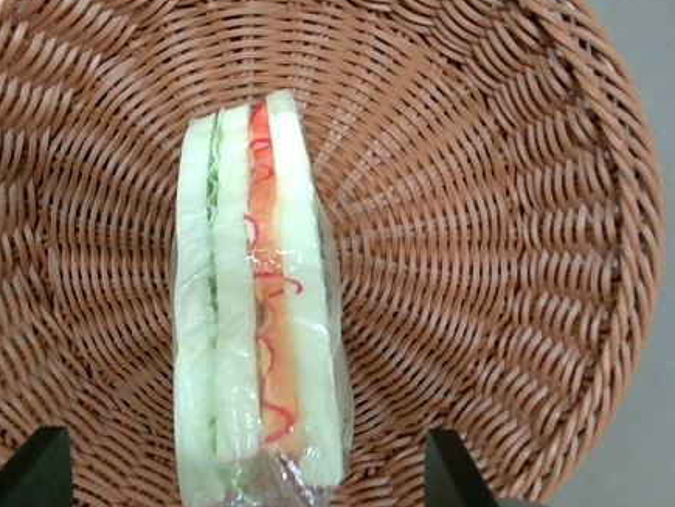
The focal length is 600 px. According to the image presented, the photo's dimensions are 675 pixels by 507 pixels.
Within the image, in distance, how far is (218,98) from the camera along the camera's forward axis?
253 millimetres

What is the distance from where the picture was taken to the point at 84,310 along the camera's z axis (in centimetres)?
27.2

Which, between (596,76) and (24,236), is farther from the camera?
(24,236)

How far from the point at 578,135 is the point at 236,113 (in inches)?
5.08

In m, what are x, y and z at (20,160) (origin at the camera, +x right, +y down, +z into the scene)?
(-0.137, -0.040, 0.250)

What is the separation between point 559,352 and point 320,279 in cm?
12.0

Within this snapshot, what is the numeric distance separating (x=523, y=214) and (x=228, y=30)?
0.496 ft

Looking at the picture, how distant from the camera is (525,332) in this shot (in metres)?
0.27

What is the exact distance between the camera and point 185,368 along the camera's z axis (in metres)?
0.18

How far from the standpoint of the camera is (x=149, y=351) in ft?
0.91

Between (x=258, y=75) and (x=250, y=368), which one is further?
(x=258, y=75)

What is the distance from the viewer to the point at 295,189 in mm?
206

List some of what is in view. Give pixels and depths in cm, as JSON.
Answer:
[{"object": "sandwich", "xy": [256, 331], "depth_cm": 18.2}, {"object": "basket", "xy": [494, 222], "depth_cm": 26.9}]

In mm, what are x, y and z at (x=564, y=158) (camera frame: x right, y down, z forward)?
(89, -38, 244)

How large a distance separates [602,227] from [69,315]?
0.23m

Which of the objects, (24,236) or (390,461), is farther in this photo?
(390,461)

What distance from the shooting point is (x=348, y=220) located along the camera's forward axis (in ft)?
0.88

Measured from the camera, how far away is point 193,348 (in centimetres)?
18.2
